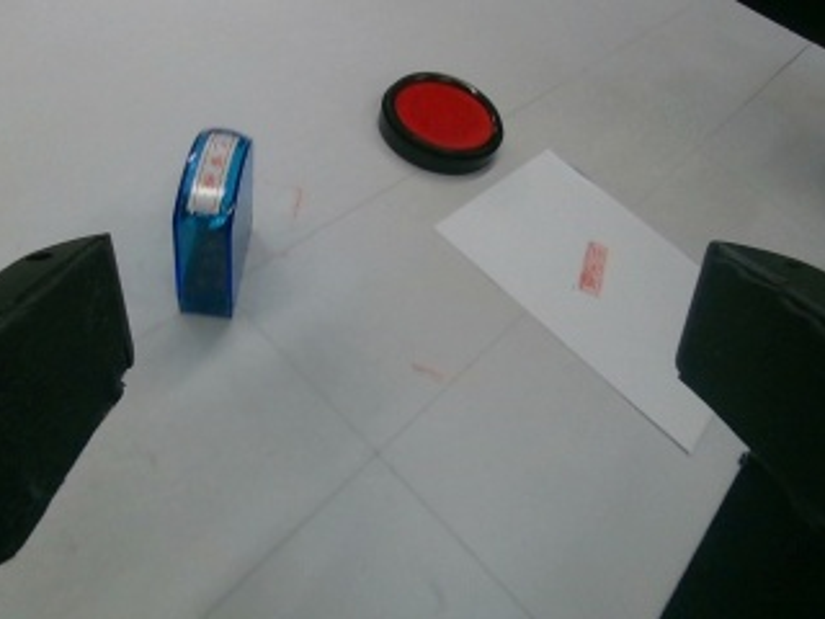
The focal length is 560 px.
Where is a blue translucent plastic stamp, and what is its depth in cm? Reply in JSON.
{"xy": [212, 215], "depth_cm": 18.1}
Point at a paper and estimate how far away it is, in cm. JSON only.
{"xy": [576, 259], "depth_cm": 28.1}
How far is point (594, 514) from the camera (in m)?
0.209
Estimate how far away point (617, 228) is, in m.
0.300
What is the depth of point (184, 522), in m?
0.178
